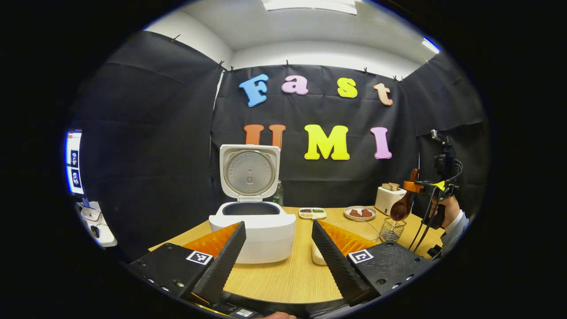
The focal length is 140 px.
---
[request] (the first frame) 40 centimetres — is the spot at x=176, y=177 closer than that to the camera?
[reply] nope
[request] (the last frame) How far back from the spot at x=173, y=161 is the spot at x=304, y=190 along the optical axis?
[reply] approximately 29.3 centimetres
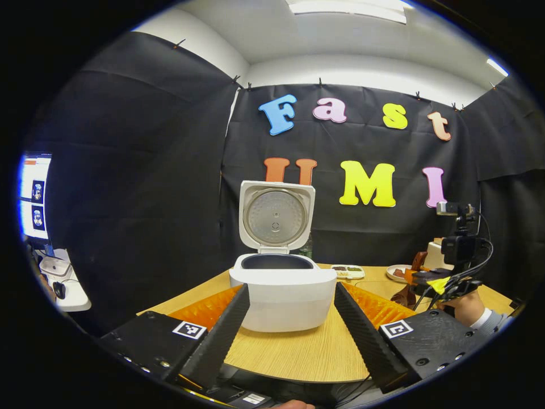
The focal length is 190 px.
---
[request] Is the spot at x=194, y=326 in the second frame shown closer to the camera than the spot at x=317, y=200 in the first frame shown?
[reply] yep
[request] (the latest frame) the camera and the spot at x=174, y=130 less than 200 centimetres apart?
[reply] yep
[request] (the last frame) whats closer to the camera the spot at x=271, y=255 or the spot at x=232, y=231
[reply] the spot at x=271, y=255
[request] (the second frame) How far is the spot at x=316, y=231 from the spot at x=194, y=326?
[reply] approximately 101.6 centimetres
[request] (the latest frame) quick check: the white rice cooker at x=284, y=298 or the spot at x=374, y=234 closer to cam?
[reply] the white rice cooker at x=284, y=298
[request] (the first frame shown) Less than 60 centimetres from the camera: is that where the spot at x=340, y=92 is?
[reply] nope
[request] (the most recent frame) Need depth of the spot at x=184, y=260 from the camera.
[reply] approximately 90.2 centimetres
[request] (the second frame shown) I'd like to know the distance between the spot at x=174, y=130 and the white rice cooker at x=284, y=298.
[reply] approximately 102.9 centimetres
